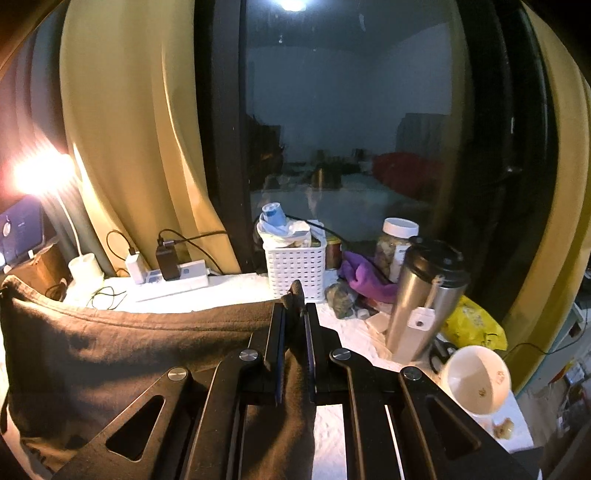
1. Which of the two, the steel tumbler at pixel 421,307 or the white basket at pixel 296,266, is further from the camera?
the white basket
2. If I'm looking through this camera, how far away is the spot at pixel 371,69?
0.370 m
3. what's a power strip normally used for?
plugging in several devices at once
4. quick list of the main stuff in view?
lamp, curtains, window, white basket, jar, steel tumbler, white mug, brown cloth, power strip, cables, gripper
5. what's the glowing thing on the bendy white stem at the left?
a desk lamp
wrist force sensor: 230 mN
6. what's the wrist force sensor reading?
230 mN
